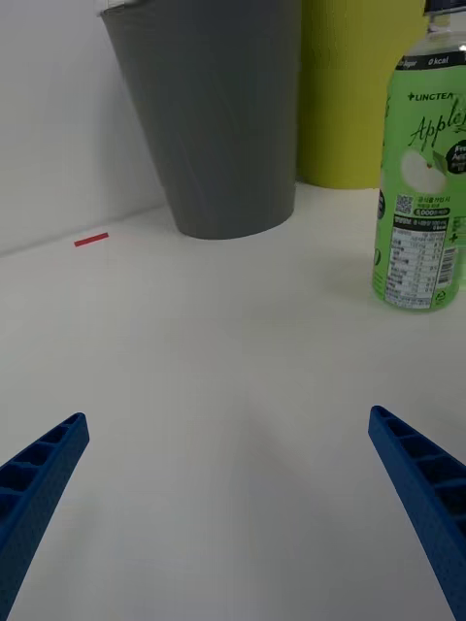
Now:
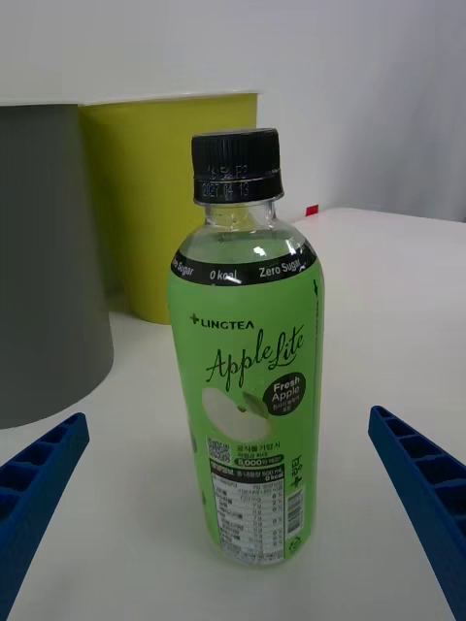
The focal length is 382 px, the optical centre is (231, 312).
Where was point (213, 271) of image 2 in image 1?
[431, 59]
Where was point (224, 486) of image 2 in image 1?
[400, 236]
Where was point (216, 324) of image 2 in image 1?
[426, 97]
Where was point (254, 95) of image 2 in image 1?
out of view
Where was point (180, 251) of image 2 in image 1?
[405, 55]
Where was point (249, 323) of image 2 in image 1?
[450, 94]
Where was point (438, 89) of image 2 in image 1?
out of view
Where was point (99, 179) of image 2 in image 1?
[299, 53]
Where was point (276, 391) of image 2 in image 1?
[456, 152]
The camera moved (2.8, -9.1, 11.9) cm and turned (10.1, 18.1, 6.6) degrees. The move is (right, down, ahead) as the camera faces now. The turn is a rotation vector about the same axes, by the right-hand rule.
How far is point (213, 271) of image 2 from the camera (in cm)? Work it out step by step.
Same point in image 1: (431, 59)
Lens distortion: small
With the camera's turn undone = (431, 59) rotated by (-10.1, -18.1, -6.6) degrees = (264, 153)
Parallax in y = 153 - 271 = -118 px
Pixels from centre = 153 - 312 = -159 px
Depth = (focal length * move down - pixels from centre * move ahead) / parallax = (382 * (-9.1) - (-159) * 11.9) / (-118) = (-3476.2 - (-1892.1)) / (-118) = -1584.1 / (-118) = 13.4 cm
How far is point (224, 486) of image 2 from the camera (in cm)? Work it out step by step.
Same point in image 1: (400, 236)
Lens distortion: small
With the camera's turn undone = (400, 236) rotated by (-10.1, -18.1, -6.6) degrees = (263, 297)
Parallax in y = 297 - 486 = -189 px
Pixels from centre = 297 - 312 = -15 px
Depth = (focal length * move down - pixels from centre * move ahead) / parallax = (382 * (-9.1) - (-15) * 11.9) / (-189) = (-3476.2 - (-178.5)) / (-189) = -3297.7 / (-189) = 17.4 cm
